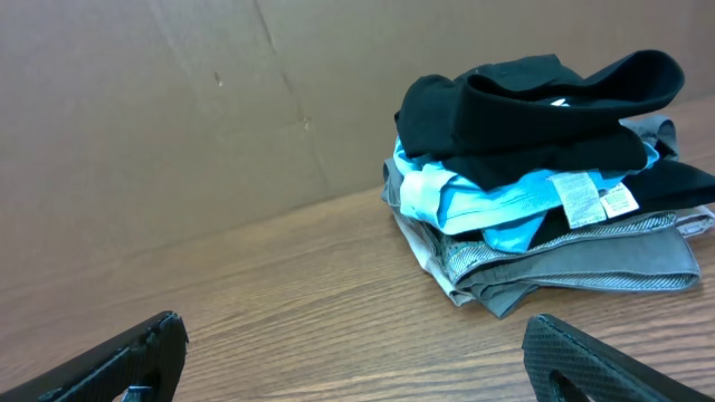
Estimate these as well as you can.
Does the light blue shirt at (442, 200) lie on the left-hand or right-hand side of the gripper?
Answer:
Right.
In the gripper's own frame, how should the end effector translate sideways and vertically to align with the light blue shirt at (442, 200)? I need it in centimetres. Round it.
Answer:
7 centimeters to the right and 6 centimeters down.
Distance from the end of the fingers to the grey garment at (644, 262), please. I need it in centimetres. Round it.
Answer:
About 30 centimeters.
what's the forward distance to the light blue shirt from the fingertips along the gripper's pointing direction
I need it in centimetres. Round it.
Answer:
About 21 centimeters.
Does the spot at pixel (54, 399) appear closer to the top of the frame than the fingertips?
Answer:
No.
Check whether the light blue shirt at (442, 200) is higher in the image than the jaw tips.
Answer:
Yes.
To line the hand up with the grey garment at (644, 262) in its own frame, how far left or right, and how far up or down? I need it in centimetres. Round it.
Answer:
23 centimeters to the right and 9 centimeters down.
